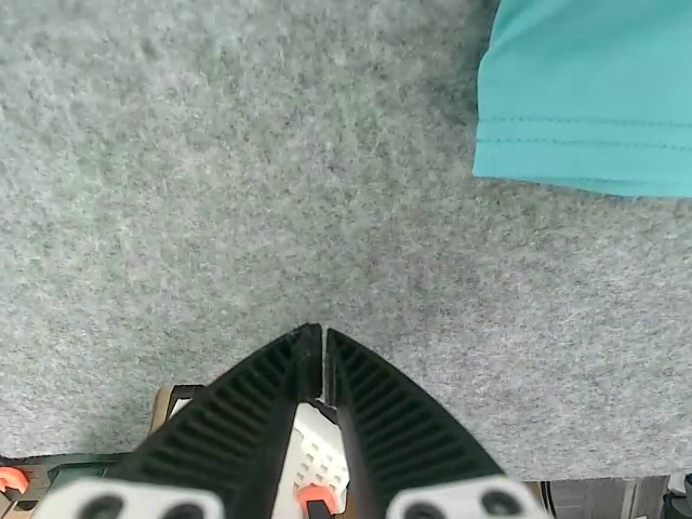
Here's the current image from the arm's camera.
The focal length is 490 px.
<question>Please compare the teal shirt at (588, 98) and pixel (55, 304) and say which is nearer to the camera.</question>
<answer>The teal shirt at (588, 98) is in front.</answer>
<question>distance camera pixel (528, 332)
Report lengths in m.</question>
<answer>Roughly 0.220 m from the viewpoint.</answer>
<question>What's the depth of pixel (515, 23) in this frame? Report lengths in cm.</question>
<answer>Estimated at 14.0 cm.</answer>
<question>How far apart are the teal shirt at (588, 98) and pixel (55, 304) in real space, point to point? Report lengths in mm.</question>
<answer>Just about 238 mm.</answer>
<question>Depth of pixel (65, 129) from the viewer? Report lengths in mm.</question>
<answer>Pixel (65, 129) sits about 185 mm away.</answer>
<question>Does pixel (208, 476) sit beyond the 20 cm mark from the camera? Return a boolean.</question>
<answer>false</answer>
